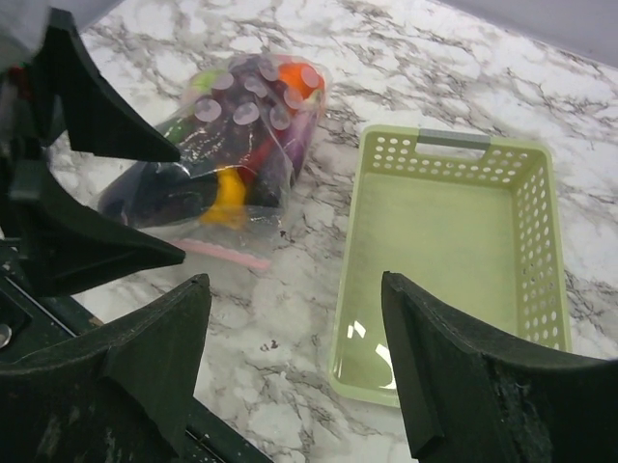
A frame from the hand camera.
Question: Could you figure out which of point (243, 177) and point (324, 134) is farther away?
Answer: point (324, 134)

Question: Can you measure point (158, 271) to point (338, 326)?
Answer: 24.6 centimeters

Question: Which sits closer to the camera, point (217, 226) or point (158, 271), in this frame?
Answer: point (217, 226)

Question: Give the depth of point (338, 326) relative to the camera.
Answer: 34.7 centimeters

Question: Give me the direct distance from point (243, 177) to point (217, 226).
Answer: 6.2 centimeters

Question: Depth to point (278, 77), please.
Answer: 41.3 centimeters

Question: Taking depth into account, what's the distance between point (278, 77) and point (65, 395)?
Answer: 40.3 centimeters

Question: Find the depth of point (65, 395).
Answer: 6.3 centimeters

